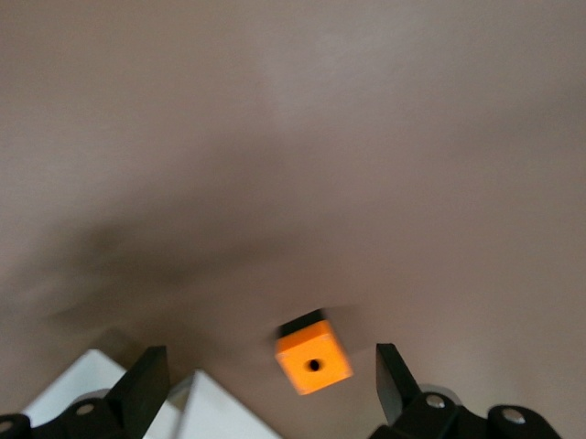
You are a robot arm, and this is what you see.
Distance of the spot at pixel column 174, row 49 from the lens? 16.0 inches
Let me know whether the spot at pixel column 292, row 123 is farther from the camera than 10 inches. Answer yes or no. yes
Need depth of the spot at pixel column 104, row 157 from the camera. 17.4 inches
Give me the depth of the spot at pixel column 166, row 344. 20.6 inches
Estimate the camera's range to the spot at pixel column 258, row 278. 19.6 inches
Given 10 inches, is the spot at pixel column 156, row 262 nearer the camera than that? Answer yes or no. no
